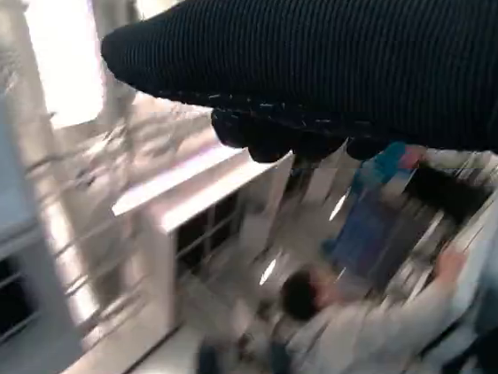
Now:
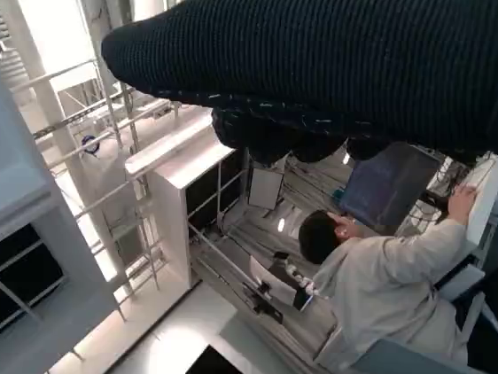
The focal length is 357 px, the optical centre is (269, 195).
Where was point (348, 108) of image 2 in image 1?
on the gripper
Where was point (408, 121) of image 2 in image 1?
on the gripper
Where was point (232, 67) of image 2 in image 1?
on the gripper
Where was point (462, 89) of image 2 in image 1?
on the gripper
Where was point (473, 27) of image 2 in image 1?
on the gripper
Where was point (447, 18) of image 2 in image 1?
on the gripper
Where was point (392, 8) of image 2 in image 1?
on the gripper
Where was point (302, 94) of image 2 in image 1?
on the gripper
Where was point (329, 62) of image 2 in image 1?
on the gripper
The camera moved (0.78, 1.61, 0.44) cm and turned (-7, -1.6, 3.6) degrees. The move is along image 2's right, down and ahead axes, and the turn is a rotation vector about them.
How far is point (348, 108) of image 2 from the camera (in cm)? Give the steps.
Match in image 1: it moves with the camera, so can't triangulate
Depth by eye: about 6.6 cm
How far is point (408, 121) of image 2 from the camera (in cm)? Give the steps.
Match in image 1: it moves with the camera, so can't triangulate
Depth by eye: about 6.2 cm
